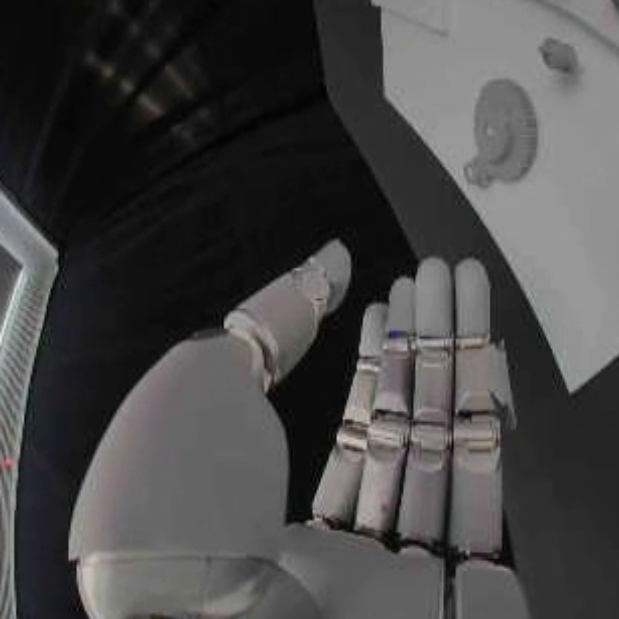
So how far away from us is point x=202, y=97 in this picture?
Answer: 1059mm.
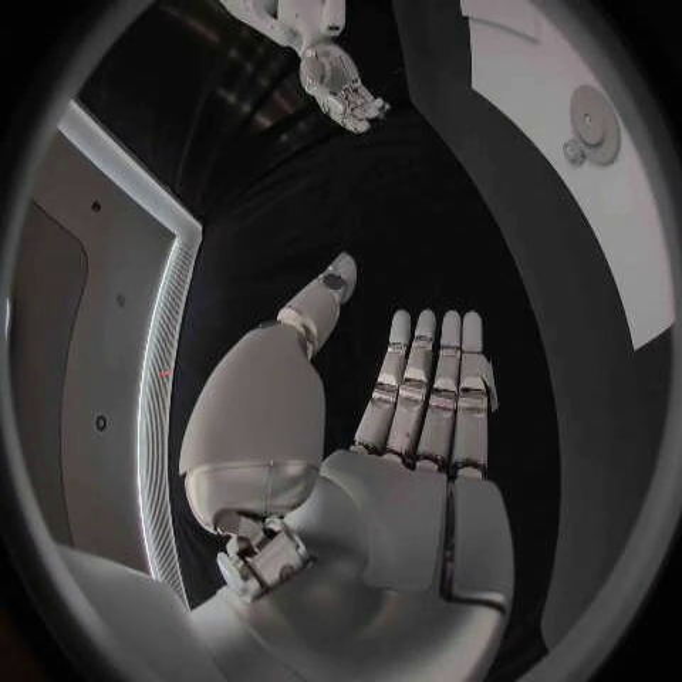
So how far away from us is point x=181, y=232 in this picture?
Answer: 1117mm.
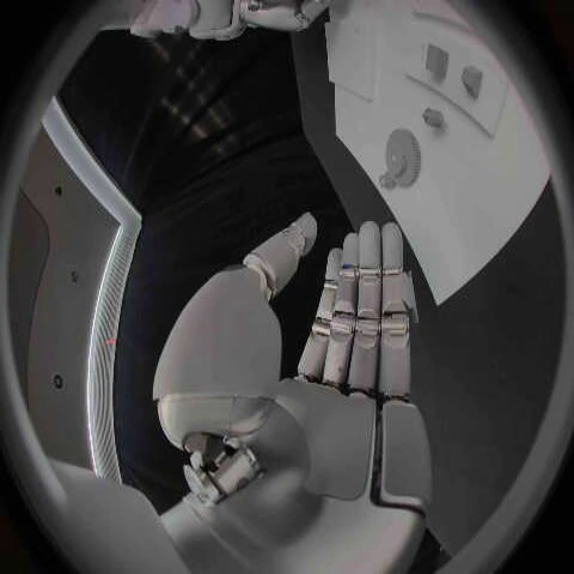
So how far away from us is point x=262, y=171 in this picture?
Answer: 1024mm.
